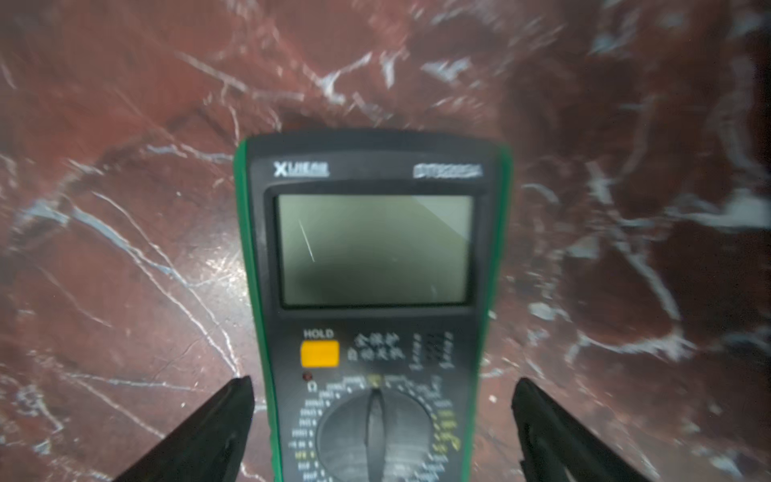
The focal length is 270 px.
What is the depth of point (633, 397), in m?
0.140
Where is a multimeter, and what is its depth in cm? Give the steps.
Position in the image: (373, 213)
Endpoints: (252, 305), (489, 305)
Apparent span = 489 - 252 = 237 px
Real span: about 8.1 cm
Depth = focal length * real span / apparent span = 270 * 8.1 / 237 = 9.2 cm
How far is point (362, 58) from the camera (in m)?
0.098
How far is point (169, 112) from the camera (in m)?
0.097
